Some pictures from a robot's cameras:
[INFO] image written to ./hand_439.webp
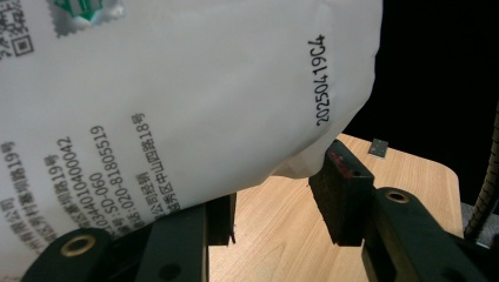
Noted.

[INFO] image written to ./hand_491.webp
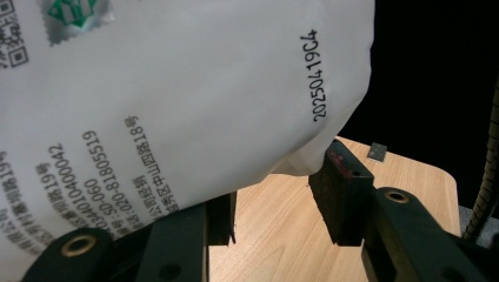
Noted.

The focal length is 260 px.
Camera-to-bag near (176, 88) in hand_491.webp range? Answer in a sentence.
The bag near (176, 88) in hand_491.webp sits 0.053 metres from the camera.
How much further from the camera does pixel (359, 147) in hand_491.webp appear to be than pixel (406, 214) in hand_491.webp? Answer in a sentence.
Pixel (359, 147) in hand_491.webp is more remote from the camera than pixel (406, 214) in hand_491.webp by 0.308 metres.
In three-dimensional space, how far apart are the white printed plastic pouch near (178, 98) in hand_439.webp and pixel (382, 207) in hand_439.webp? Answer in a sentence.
The Euclidean distance from the white printed plastic pouch near (178, 98) in hand_439.webp to pixel (382, 207) in hand_439.webp measures 0.057 metres.
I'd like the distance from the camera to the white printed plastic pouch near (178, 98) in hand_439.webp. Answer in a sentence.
The white printed plastic pouch near (178, 98) in hand_439.webp is at a depth of 0.055 metres.
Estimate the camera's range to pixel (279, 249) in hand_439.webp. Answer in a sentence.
The distance between the lens and pixel (279, 249) in hand_439.webp is 0.212 metres.
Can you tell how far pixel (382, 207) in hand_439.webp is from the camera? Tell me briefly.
The camera depth at pixel (382, 207) in hand_439.webp is 0.065 metres.
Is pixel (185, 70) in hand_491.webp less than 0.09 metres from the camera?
Yes
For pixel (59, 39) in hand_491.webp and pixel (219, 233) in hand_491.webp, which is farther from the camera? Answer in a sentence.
Out of pixel (59, 39) in hand_491.webp and pixel (219, 233) in hand_491.webp, the one further from the camera is pixel (219, 233) in hand_491.webp.
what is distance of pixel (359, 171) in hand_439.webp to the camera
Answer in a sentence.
Looking through the camera, pixel (359, 171) in hand_439.webp is about 0.073 metres away.
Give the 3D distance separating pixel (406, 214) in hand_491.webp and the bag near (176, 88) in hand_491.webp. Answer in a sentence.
Measured in 3D, the distance from pixel (406, 214) in hand_491.webp to the bag near (176, 88) in hand_491.webp is 0.062 metres.
